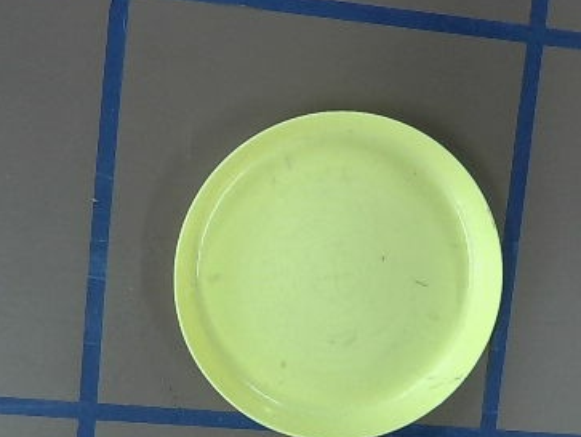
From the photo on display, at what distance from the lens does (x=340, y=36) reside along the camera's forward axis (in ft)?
1.382

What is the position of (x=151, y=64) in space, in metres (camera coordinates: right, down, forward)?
(-0.076, -0.084, 0.410)

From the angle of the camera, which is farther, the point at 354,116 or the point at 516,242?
the point at 516,242

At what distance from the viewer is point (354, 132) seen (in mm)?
415

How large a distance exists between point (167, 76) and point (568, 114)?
233 millimetres

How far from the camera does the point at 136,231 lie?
41.4cm

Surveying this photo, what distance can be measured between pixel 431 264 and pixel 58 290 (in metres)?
0.213

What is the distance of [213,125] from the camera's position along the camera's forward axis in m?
0.416

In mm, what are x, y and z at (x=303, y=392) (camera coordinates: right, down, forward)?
(7, 102, 426)

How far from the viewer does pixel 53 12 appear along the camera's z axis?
403 millimetres

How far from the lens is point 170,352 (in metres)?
0.420

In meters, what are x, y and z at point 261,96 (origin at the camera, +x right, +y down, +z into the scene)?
(-0.016, -0.068, 0.418)

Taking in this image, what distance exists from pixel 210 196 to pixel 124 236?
0.054 m

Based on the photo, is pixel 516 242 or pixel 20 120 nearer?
pixel 20 120

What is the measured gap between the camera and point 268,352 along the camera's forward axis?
0.423 metres

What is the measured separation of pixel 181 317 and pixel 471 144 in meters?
0.193

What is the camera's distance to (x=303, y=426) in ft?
1.379

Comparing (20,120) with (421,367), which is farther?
(421,367)

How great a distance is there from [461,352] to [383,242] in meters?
0.079

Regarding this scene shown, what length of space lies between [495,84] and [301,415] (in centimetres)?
22.1

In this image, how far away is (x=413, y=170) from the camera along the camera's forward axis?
0.422 metres
